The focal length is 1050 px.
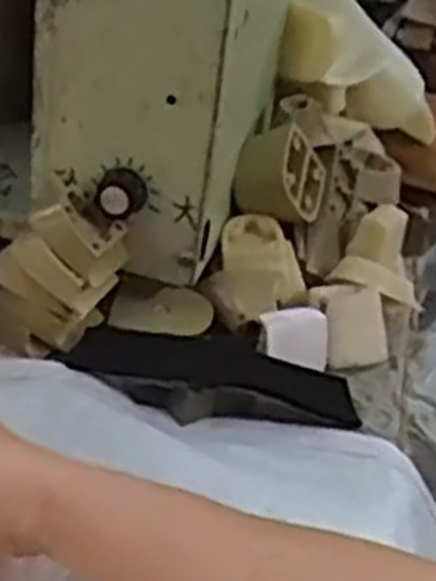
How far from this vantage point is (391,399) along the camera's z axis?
59.8cm

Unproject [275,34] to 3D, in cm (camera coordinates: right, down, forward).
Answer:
(3.5, -16.0, 67.1)

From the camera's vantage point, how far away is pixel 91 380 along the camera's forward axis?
0.531m

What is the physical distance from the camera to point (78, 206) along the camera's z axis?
22.19 inches

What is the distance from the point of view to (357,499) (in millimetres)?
511

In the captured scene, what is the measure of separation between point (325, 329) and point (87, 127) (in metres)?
0.173

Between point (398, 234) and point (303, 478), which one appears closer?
point (303, 478)

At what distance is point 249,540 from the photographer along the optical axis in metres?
0.356

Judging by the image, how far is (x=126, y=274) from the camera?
0.594 m

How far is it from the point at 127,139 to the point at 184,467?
0.177m

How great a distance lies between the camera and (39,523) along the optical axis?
38.6 centimetres

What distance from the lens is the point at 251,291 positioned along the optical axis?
0.609 m

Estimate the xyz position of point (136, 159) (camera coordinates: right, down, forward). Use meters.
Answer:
(-0.044, -0.070, 0.562)

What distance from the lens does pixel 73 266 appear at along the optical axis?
1.807ft

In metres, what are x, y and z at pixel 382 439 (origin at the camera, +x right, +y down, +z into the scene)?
(0.085, 0.078, 0.557)

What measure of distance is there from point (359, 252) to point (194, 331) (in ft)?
0.402

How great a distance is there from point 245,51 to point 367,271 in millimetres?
148

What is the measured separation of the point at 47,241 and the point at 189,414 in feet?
0.388

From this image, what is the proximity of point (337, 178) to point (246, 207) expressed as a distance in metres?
0.072
